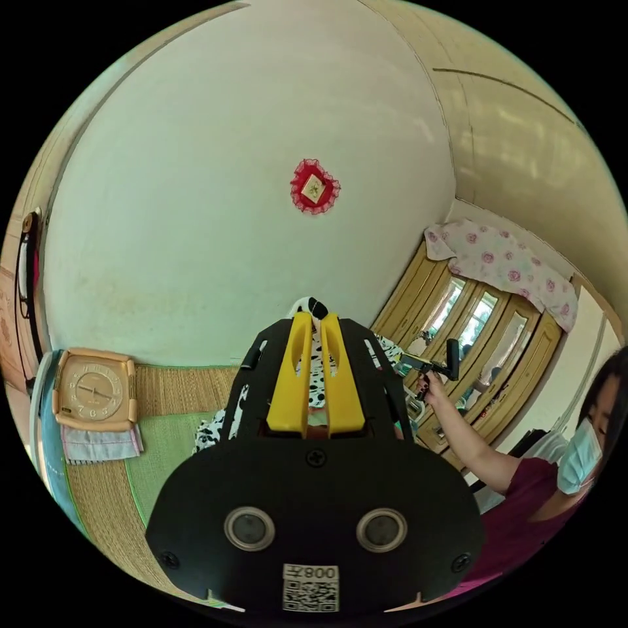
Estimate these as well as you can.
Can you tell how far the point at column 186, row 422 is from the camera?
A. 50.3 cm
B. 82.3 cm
A.
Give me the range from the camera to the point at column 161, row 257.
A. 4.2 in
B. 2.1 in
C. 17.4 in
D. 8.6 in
C.
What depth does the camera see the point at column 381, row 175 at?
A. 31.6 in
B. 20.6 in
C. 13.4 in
A.
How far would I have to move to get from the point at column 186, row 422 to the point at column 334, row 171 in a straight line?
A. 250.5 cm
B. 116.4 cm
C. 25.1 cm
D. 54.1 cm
B.
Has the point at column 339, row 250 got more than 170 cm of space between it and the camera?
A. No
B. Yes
A.
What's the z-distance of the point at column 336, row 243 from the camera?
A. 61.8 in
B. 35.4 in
B.
